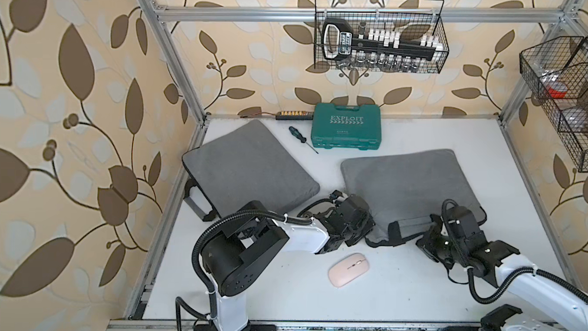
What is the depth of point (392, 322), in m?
0.79
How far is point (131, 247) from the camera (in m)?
0.87
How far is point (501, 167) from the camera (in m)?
1.08
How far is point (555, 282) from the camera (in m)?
0.52
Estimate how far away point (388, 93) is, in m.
1.19
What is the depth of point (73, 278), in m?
0.67
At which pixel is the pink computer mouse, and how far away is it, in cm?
(348, 267), 85.2 cm
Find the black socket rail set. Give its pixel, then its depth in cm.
(337, 38), 86.0 cm
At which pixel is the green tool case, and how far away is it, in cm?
(336, 126), 115.2 cm
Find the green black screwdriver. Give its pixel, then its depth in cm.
(292, 129), 117.5 cm
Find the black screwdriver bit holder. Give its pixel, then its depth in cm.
(281, 114), 122.4 cm
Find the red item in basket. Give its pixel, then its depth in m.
(554, 94), 0.840 m
